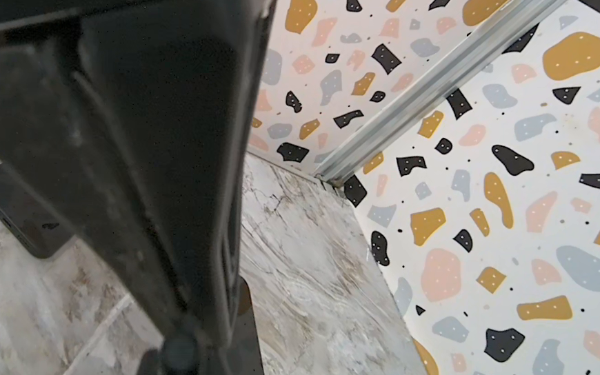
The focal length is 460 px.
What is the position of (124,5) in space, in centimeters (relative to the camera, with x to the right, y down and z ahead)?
(-2.0, -1.9, 4.7)

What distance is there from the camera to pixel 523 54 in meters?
0.676

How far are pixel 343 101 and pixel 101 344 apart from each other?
1.652 ft

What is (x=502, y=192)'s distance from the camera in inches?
25.94

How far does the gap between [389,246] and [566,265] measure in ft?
0.667

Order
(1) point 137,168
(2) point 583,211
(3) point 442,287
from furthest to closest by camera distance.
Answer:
1. (3) point 442,287
2. (2) point 583,211
3. (1) point 137,168

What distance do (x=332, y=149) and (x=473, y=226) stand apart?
8.58 inches

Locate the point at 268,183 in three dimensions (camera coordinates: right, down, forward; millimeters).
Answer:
(-43, -7, 598)

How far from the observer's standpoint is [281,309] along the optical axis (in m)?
0.472

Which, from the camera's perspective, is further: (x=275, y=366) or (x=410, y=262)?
(x=410, y=262)

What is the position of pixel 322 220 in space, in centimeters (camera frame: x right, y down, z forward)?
(2.2, 3.8, 64.8)

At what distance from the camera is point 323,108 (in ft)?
2.322

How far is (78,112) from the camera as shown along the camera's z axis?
59 mm

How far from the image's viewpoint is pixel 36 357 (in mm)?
259

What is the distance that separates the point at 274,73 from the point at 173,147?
1.924 feet

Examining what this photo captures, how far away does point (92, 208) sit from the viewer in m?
0.071

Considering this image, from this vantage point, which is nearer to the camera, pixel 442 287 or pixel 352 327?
pixel 352 327

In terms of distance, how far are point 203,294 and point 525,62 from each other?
68.0cm

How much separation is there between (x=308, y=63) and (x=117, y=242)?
0.586 m

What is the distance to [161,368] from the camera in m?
0.089

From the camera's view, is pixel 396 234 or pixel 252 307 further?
pixel 396 234

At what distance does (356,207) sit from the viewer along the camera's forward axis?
78.2 cm

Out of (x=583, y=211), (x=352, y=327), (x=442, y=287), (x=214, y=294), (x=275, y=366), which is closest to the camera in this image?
(x=214, y=294)
